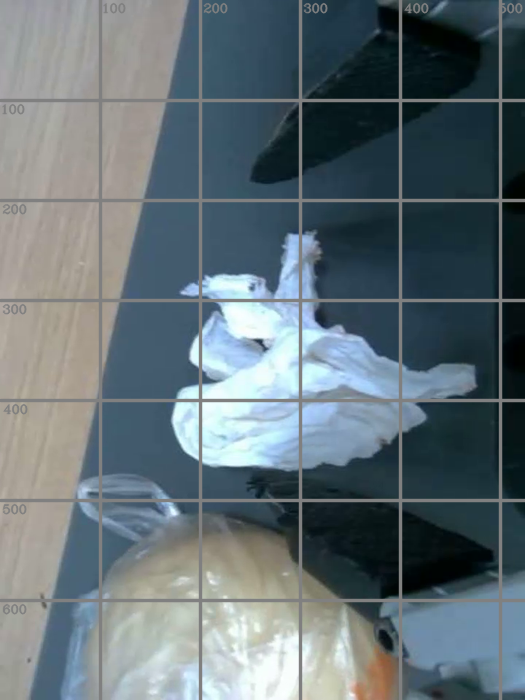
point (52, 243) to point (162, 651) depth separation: 12cm
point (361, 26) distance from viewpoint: 7cm
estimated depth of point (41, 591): 19cm
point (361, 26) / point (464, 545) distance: 11cm
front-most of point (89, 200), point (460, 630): Point (460, 630)
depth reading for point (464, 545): 8cm
